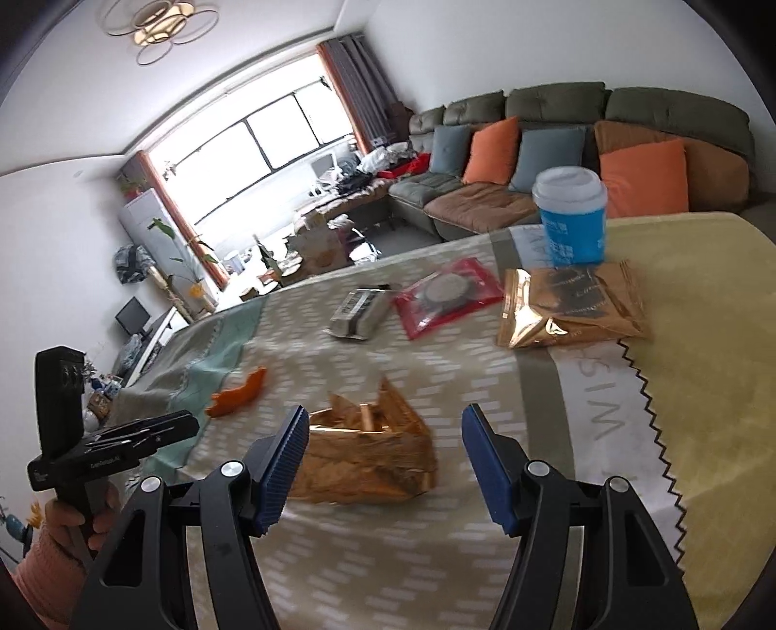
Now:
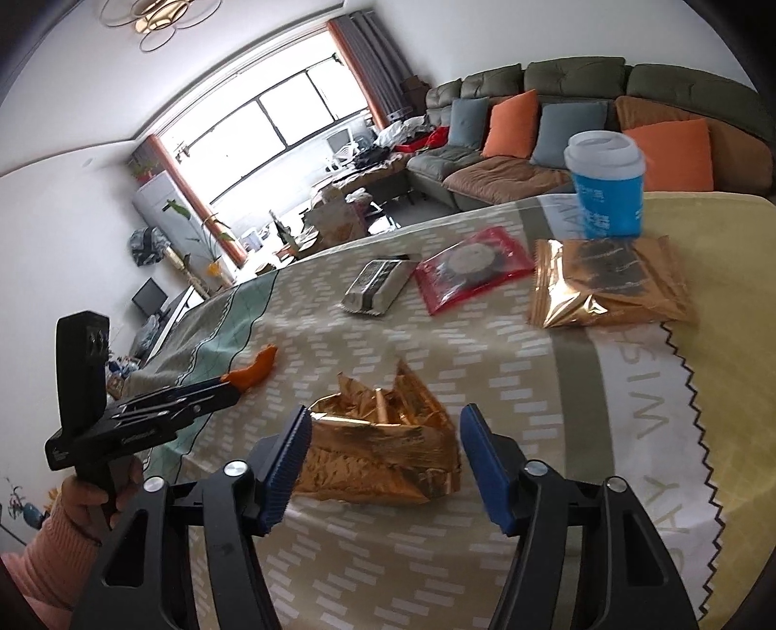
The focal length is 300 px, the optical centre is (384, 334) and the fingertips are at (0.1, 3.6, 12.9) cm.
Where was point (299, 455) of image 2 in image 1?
[296, 454]
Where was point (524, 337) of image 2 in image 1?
[492, 356]
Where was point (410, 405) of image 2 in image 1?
[391, 417]
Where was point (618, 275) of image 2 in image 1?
[578, 300]
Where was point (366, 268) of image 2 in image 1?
[350, 296]
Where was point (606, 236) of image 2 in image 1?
[571, 264]
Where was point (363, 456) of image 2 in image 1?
[350, 461]
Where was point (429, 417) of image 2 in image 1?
[409, 425]
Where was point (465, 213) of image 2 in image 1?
[442, 245]
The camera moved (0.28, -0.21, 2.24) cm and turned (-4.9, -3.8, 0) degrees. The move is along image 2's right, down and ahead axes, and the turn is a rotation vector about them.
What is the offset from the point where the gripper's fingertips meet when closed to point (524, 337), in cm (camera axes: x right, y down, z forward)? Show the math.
In image 1: (492, 356)
Lens distortion: small
Corrected for the turn = (492, 356) rotated by (4.9, 3.8, 0) degrees = (515, 331)
Disparity in x = 515 - 524 = -9 px, too small to triangulate
Depth by eye ≈ 14.6 cm
Right of the camera ≈ 7.4 cm
Down from the camera ≈ 0.2 cm
From the fingertips = (right, down, depth) - fingertips = (7.4, 0.2, 14.6) - (0.1, 3.6, 12.9) = (7.3, -3.4, 1.7) cm
Between the fingers? no
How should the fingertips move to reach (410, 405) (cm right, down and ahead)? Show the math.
In image 1: (391, 417)
Lens distortion: too large to triangulate
Depth by eye ≈ 12.4 cm
Right of the camera = (x - centre x) · depth / focal length = (410 - 384) · 12.4 / 300 = 1.1 cm
Down from the camera = (y - centre y) · depth / focal length = (405 - 334) · 12.4 / 300 = 2.9 cm
From the fingertips = (right, down, depth) - fingertips = (1.1, 2.9, 12.4) - (0.1, 3.6, 12.9) = (1.0, -0.7, -0.5) cm
Between the fingers? yes
